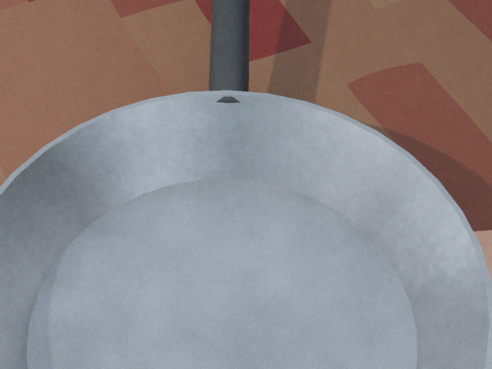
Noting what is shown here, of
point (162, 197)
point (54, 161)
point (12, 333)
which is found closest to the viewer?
point (12, 333)

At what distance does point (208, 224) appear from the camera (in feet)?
1.495

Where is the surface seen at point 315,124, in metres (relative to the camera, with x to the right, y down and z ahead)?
(0.037, -0.031, 0.456)

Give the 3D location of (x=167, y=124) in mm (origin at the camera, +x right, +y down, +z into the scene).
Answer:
(-41, -32, 461)

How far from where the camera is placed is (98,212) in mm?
456

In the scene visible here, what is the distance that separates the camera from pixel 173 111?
0.459 m

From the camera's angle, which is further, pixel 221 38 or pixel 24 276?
pixel 221 38

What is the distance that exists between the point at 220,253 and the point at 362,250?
0.240 ft

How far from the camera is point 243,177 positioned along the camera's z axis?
475 mm

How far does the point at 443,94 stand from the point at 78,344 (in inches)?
10.50

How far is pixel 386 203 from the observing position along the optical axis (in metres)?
0.443

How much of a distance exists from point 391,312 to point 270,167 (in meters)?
0.104

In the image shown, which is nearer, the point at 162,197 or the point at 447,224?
the point at 447,224

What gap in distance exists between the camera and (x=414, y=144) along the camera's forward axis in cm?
50.2

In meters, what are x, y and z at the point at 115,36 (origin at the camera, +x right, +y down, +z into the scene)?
(-0.084, -0.095, 0.558)

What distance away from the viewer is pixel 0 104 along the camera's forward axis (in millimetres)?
518

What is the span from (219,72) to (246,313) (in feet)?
0.435

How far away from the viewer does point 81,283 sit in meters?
0.431

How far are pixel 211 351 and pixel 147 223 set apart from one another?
0.272 feet

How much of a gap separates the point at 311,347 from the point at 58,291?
5.01 inches

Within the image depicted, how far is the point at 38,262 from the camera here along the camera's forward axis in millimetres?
429

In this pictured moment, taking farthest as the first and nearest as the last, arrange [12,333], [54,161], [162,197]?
[162,197]
[54,161]
[12,333]
